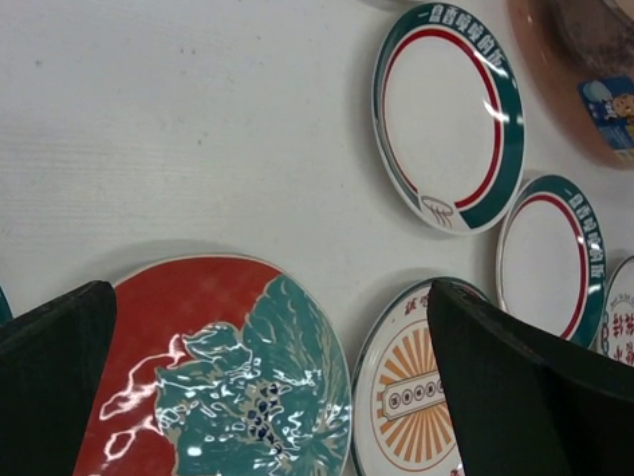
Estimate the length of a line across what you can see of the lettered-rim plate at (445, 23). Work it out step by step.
Physical span: about 19.5 cm
Edge pixels: (434, 4), (462, 234)
Span in the image = sqrt((462 - 434)^2 + (234 - 4)^2) = 232 px
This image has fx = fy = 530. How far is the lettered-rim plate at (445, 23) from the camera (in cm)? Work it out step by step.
Depth = focal length * physical span / span in the image = 530 * 19.5 / 232 = 44.5 cm
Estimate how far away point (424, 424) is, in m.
0.43
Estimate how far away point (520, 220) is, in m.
0.52
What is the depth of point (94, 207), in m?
0.29
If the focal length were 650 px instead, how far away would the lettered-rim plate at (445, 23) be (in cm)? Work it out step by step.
Depth = focal length * physical span / span in the image = 650 * 19.5 / 232 = 54.6 cm
